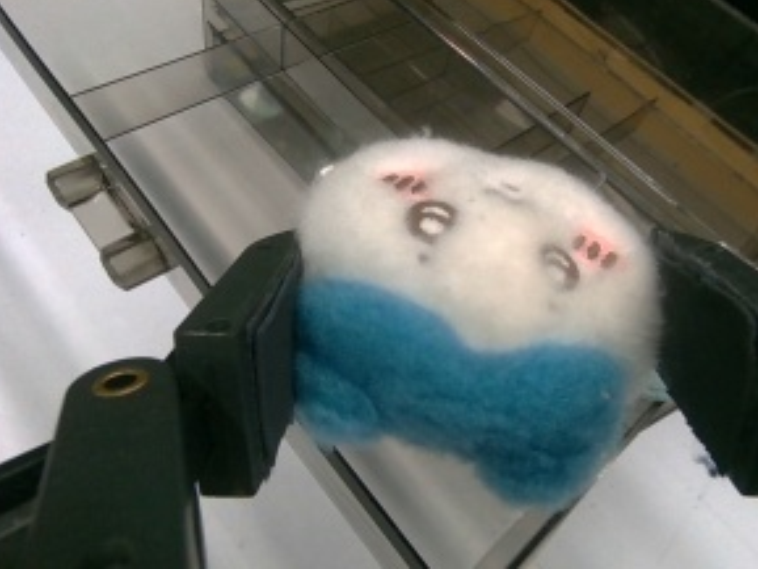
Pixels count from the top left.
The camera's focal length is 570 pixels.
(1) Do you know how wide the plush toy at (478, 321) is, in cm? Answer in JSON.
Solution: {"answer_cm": 5.7}
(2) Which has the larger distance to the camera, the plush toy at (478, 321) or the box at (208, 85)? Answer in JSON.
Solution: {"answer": "box"}
